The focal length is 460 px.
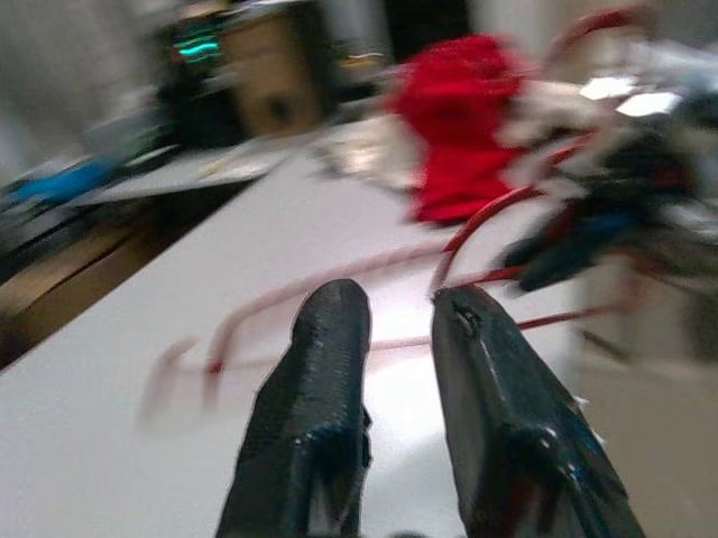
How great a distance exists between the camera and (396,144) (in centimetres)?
80.3

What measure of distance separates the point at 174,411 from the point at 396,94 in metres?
0.595

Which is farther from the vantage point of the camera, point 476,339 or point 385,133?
point 385,133

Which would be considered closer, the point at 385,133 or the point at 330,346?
the point at 330,346

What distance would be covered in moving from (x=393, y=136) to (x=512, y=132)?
20.4 centimetres

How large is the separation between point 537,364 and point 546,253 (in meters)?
0.179

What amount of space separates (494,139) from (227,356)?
0.531 metres

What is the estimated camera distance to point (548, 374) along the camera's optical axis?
0.227 feet

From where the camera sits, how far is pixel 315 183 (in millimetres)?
863

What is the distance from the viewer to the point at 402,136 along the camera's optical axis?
0.796 m

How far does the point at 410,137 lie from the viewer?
2.518ft

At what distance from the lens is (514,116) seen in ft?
2.588

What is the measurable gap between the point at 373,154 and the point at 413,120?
0.104m

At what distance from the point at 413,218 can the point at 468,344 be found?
604mm

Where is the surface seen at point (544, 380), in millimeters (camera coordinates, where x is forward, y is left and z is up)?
(67, -27, -16)

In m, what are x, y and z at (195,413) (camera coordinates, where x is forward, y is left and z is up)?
(0.446, 0.166, -0.142)

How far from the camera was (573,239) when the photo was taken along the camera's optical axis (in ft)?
0.751

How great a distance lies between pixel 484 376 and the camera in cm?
6.9

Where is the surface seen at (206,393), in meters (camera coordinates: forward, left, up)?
(0.463, 0.160, -0.127)

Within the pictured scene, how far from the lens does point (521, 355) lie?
0.232 ft
